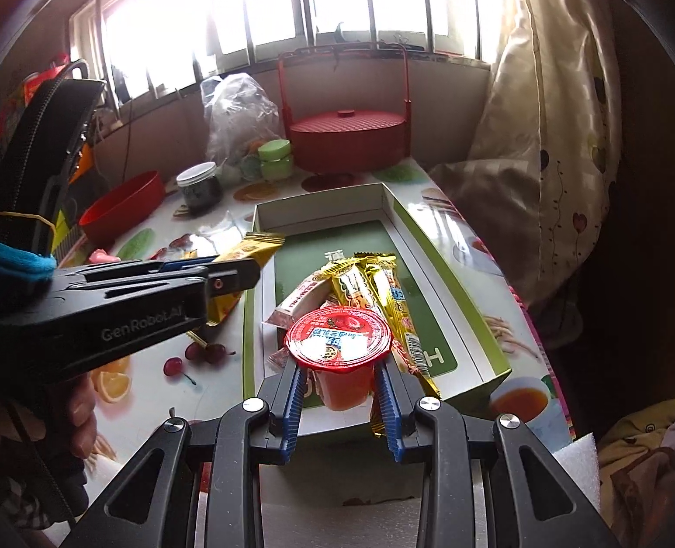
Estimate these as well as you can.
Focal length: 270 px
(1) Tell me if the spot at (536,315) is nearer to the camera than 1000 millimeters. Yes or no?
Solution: Yes
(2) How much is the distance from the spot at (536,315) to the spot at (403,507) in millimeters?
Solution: Close to 562 millimeters.
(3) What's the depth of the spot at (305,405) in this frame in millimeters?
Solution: Maybe 155 millimeters.
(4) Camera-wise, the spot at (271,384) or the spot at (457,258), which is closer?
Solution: The spot at (271,384) sits closer.
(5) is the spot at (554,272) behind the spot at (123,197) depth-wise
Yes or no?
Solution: No
